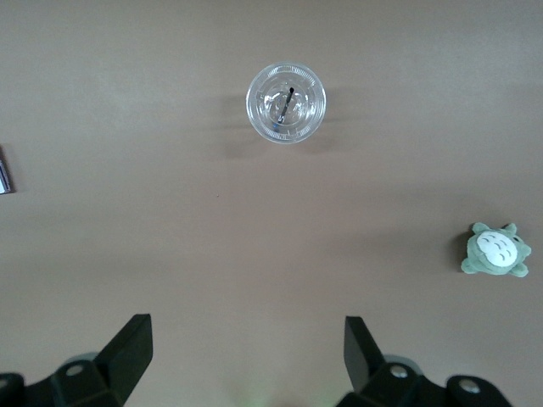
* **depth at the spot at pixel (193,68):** 528 mm
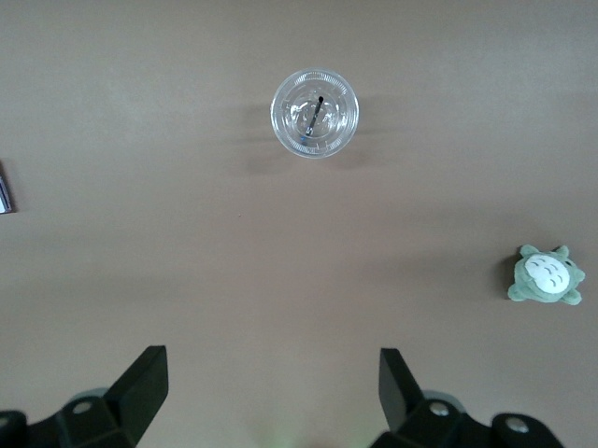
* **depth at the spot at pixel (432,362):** 636 mm
